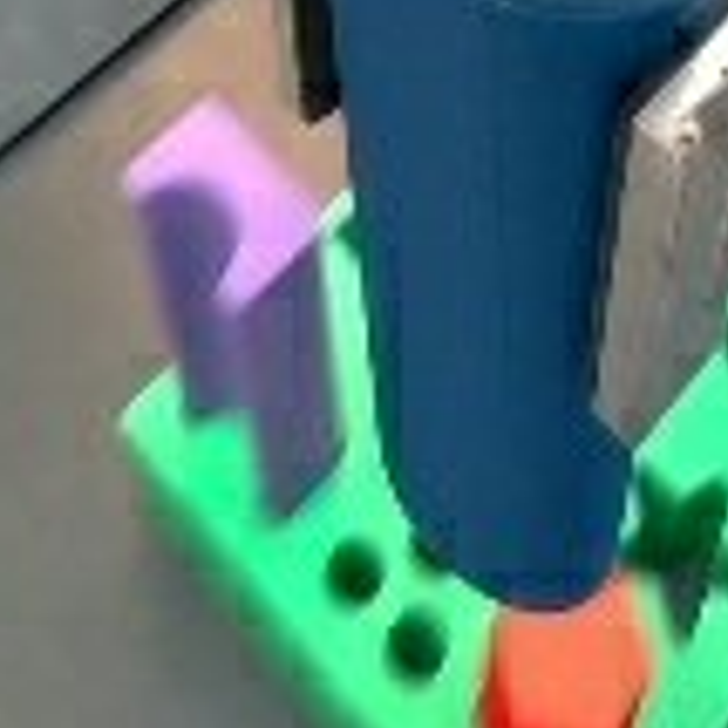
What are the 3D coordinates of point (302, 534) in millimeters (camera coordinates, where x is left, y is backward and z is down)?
(22, -399, 48)

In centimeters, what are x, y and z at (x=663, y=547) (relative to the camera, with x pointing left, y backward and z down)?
(-12.1, -42.1, 5.6)

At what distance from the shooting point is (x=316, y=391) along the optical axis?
1.233 feet

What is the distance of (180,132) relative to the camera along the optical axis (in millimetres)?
351

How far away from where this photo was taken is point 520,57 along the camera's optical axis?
116 mm

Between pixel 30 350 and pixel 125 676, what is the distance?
137mm

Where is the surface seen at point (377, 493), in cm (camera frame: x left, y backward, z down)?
(-0.6, -40.5, 3.7)

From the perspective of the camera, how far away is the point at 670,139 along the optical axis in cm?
10.7

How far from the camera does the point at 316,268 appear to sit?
1.115 feet

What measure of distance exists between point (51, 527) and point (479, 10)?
0.386 meters

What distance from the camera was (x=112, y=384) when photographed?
493 millimetres

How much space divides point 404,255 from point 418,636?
265mm

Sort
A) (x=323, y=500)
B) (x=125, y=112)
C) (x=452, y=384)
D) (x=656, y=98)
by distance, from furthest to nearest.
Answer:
(x=125, y=112), (x=323, y=500), (x=452, y=384), (x=656, y=98)

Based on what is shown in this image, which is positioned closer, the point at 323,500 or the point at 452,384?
the point at 452,384

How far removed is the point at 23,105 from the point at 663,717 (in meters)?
0.394

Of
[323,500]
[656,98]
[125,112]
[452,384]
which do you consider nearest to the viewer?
[656,98]

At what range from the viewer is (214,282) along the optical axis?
1.228 feet

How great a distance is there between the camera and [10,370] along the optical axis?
499 mm

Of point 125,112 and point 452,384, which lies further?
point 125,112

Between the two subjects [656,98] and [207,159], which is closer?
[656,98]

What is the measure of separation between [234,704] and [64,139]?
25.6 cm

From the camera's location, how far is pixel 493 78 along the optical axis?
119 millimetres

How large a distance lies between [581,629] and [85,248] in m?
0.309
